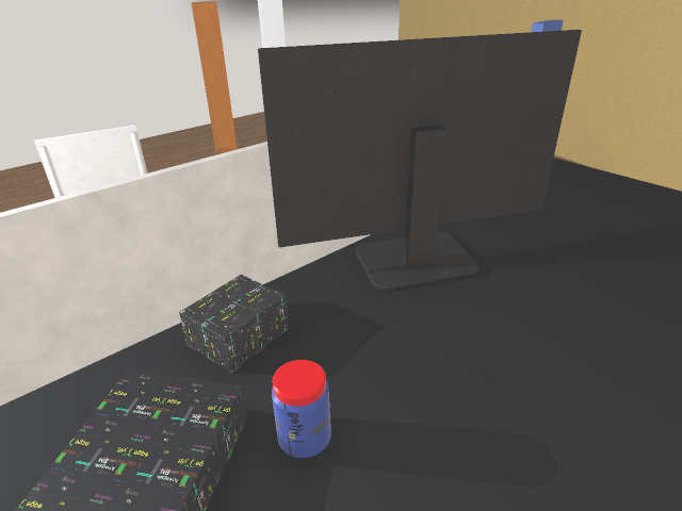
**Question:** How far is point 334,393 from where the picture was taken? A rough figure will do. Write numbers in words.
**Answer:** Six hundred eighty-one millimetres

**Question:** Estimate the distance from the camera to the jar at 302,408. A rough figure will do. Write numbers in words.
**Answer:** Five hundred forty-four millimetres

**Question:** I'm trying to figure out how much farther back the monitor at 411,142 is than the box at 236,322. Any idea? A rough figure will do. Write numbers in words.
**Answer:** One hundred thirteen millimetres

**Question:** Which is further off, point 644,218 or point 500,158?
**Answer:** Point 644,218

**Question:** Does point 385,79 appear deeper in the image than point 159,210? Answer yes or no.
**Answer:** No

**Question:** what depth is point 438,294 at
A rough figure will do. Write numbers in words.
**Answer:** Eight hundred seventy-eight millimetres

